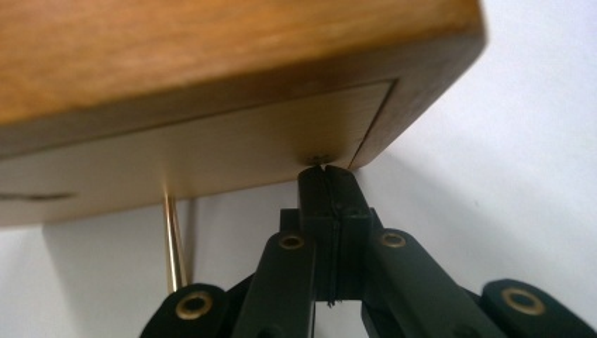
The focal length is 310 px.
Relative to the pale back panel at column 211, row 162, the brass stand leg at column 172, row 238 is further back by 2.5 inches.
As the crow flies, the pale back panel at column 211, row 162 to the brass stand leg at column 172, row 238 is 3.2 inches.
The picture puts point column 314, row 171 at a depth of 3.7 inches.
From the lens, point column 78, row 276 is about 5.6 inches away.
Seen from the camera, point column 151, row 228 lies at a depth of 5.8 inches.
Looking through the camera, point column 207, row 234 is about 5.6 inches away.
